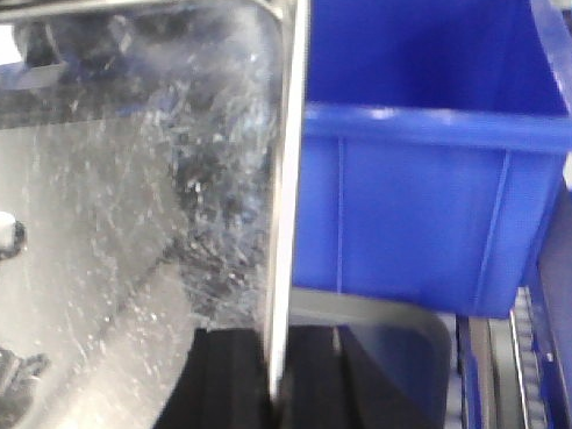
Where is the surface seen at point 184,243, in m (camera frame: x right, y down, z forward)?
(-0.028, 0.008, 0.155)

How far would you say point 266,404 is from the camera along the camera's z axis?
9.5 cm

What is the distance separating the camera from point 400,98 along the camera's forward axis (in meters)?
0.723

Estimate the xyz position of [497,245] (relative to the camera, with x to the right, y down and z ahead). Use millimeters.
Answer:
(144, 21, 402)

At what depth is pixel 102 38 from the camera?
16.2cm

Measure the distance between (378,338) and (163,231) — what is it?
30.9 cm

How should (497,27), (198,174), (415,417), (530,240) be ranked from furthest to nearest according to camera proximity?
(497,27), (530,240), (198,174), (415,417)

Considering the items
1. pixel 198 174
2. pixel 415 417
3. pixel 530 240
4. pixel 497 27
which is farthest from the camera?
pixel 497 27

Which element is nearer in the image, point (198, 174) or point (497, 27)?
point (198, 174)

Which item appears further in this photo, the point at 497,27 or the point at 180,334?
the point at 497,27

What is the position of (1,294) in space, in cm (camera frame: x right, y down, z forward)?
(-8.4, 2.4, 16.7)

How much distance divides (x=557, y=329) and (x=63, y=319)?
0.310 m

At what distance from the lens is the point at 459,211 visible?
0.386 m

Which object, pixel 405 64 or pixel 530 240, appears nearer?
pixel 530 240

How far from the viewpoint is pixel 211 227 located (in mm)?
153

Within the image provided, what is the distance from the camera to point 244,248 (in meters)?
0.152

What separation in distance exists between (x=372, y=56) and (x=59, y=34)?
56.3 cm

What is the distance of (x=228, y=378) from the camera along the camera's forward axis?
94mm

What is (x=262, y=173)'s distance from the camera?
0.503 feet

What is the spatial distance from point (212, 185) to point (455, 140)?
22.4 cm

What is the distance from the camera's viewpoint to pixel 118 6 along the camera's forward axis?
16.3 cm

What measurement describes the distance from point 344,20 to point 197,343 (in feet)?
2.010

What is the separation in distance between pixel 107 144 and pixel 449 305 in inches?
13.50
